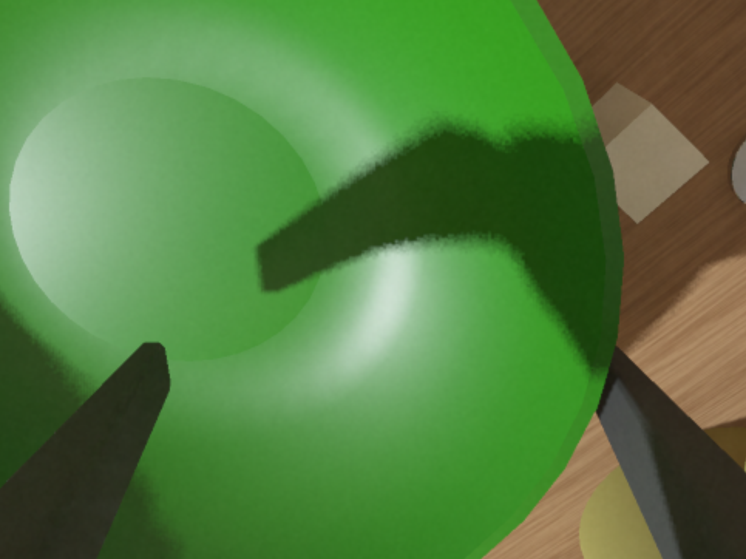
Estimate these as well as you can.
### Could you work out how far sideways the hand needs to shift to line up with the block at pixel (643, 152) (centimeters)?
5.3 cm right

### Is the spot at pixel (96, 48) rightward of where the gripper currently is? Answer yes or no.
no

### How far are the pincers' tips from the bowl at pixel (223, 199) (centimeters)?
5.2 cm

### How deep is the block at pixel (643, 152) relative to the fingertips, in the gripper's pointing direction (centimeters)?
0.8 cm

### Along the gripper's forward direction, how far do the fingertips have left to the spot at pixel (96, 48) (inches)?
0.8 in

